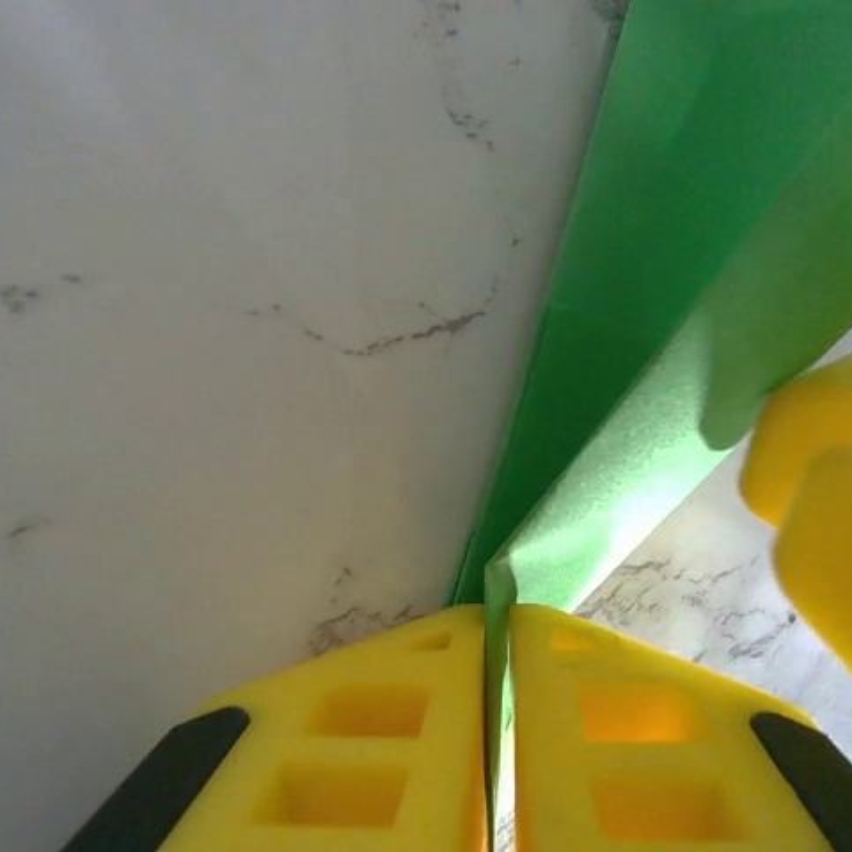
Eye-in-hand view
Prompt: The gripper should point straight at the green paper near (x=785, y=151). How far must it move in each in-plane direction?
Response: That's 0.029 m right and 0.062 m up.

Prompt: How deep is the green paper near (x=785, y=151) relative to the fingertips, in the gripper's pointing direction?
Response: Something like 0.008 m.

